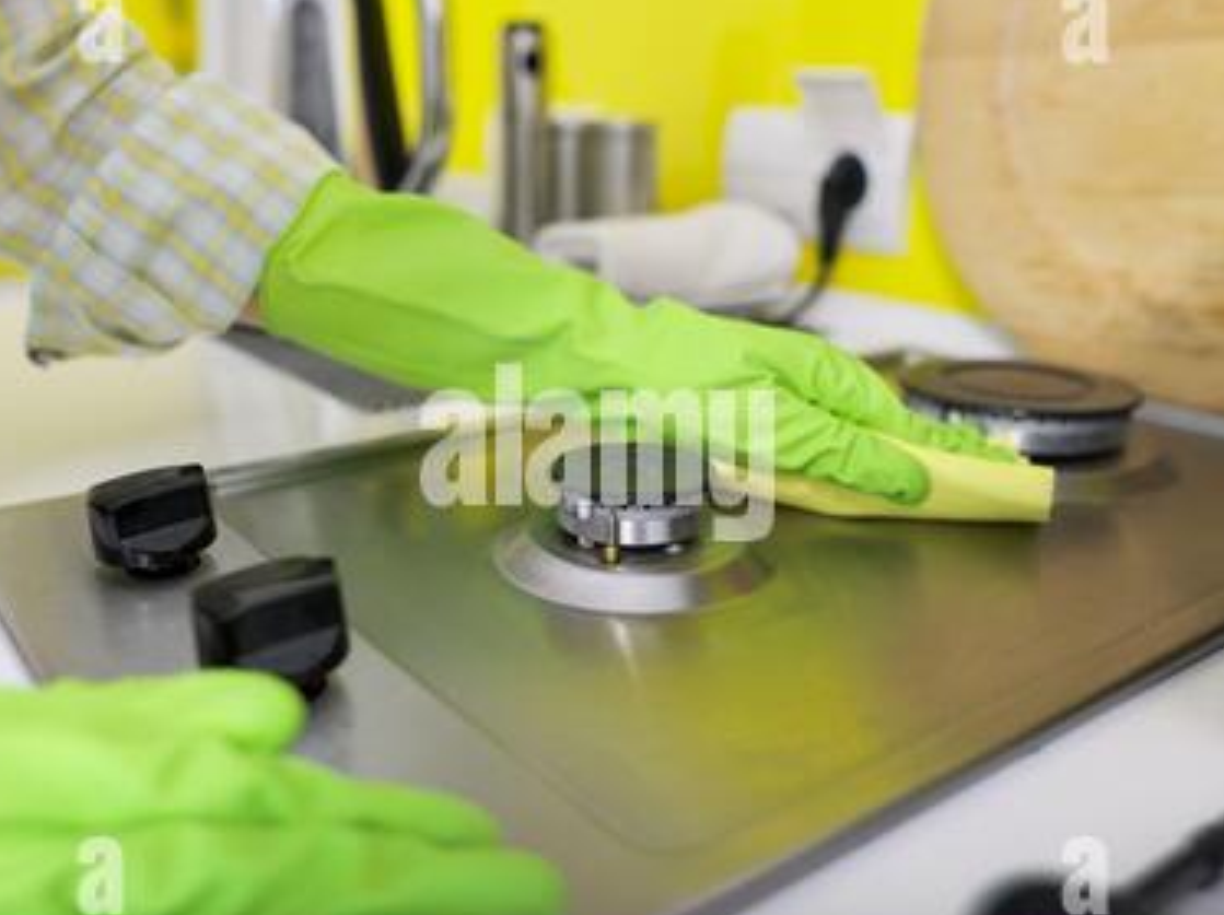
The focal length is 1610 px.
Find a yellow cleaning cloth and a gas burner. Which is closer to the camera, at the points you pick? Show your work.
Yellow cleaning cloth: at (940, 506), depth ≈ 61.8 cm
Gas burner: at (628, 539), depth ≈ 56.1 cm
Compare the depths: 56.1 < 61.8
Closer to the camera: gas burner
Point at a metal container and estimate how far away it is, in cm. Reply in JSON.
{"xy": [523, 129], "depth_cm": 99.2}
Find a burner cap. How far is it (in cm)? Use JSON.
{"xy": [1028, 405], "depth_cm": 67.5}
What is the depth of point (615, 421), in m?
0.636
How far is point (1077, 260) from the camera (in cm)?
77.9
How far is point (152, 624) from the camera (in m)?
0.524
